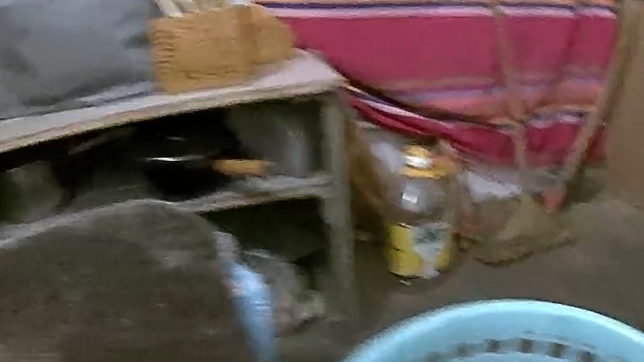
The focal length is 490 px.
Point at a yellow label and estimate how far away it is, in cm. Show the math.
Location: (419, 252)
Edge pixels: (386, 250), (451, 250)
Size in the image = 451 − 386 = 65 px
Real size ≈ 15.5 cm
Depth = focal length × real size ÷ size in the image = 490 × 15.5 ÷ 65 = 116.8 cm
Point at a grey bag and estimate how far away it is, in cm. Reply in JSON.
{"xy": [61, 11], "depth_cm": 70.5}
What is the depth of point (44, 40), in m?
0.733
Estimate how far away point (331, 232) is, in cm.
89.5
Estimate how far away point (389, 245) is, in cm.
110.9
